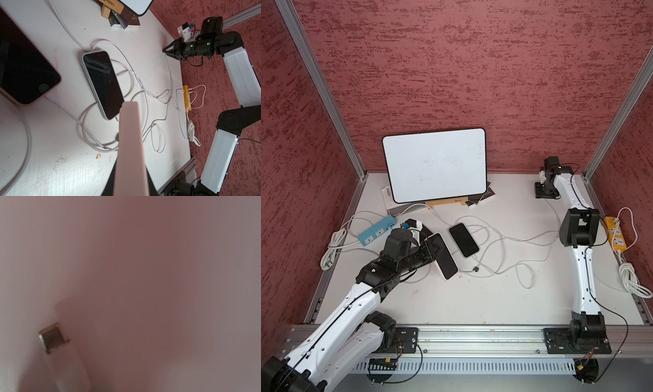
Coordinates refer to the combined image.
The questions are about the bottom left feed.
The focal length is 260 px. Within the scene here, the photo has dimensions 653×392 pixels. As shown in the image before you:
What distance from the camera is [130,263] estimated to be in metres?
0.098

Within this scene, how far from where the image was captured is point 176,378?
0.112 meters

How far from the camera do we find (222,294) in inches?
4.29

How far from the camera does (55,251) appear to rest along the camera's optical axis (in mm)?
89

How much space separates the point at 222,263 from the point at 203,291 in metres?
0.012

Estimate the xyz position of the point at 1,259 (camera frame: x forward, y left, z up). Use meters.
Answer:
(0.084, 0.046, 0.011)

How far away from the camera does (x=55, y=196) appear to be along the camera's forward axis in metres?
0.085

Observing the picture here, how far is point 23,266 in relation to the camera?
3.43 inches

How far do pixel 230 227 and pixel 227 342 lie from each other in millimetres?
41

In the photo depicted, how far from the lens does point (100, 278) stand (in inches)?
3.78

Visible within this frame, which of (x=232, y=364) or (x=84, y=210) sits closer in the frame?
(x=84, y=210)

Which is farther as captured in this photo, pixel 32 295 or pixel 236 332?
pixel 236 332

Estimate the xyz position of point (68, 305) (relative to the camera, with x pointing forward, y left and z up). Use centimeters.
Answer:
(9.5, 2.3, -0.4)

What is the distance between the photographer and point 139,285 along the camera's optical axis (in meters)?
0.100

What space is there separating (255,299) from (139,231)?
1.96 inches

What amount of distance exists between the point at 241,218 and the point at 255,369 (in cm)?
5.5

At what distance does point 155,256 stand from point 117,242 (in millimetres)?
15

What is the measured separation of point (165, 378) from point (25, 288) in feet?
0.205

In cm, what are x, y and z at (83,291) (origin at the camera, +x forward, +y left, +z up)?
(9.5, 1.8, 0.1)

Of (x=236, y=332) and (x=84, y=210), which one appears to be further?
(x=236, y=332)

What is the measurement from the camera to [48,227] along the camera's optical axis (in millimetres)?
87
